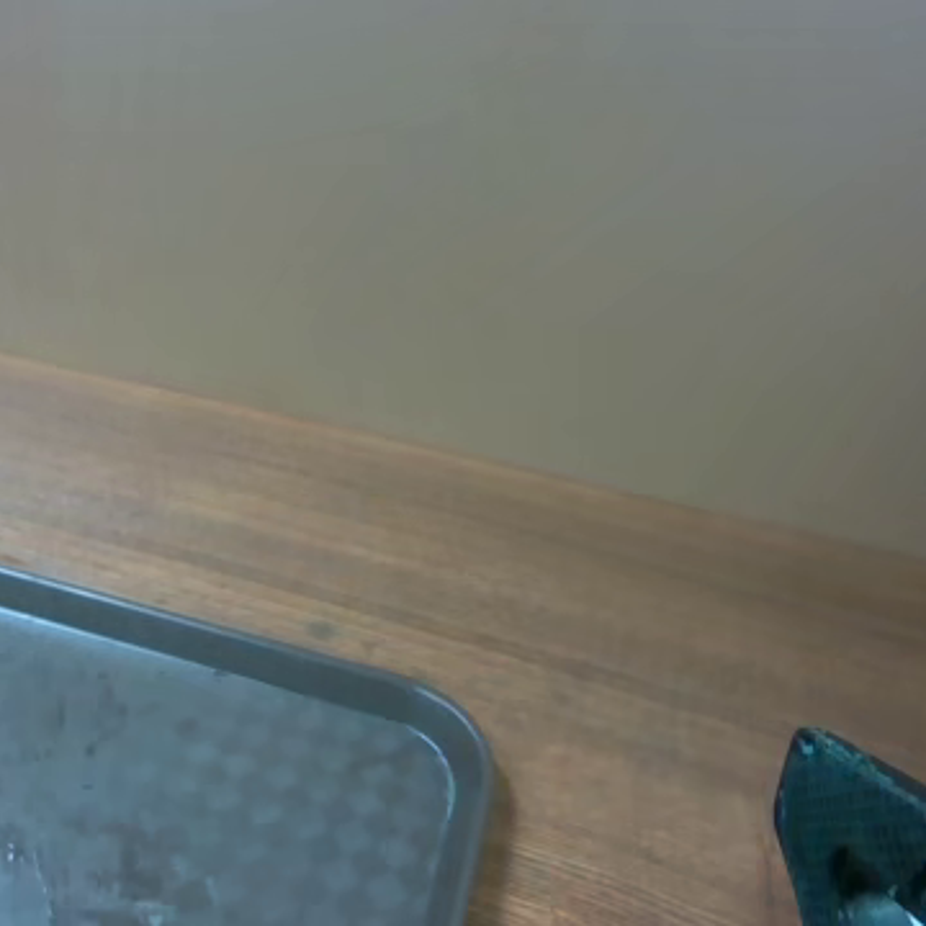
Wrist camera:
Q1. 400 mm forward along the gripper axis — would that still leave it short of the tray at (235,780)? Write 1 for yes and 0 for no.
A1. 0

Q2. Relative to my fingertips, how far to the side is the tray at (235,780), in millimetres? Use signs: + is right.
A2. -58

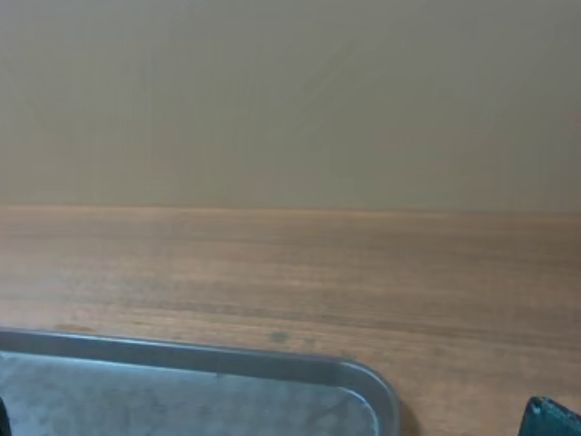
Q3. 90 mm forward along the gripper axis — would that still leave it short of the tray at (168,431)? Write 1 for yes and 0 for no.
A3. 1

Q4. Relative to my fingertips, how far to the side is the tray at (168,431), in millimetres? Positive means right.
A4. -63

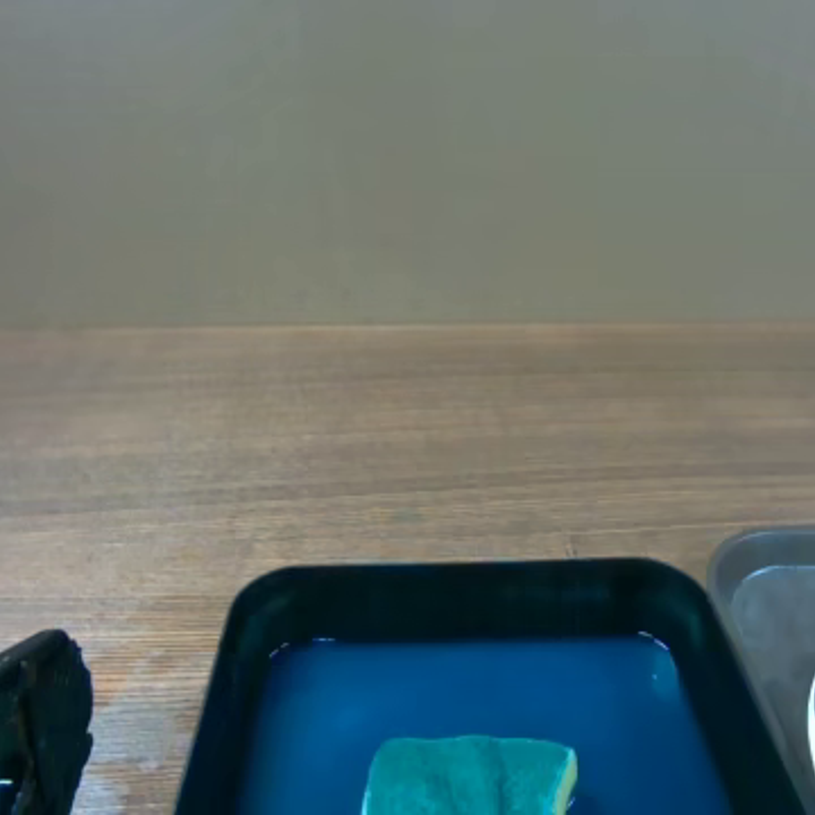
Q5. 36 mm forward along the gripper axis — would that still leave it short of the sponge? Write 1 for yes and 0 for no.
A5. 1

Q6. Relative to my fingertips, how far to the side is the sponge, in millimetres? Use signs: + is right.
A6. 6

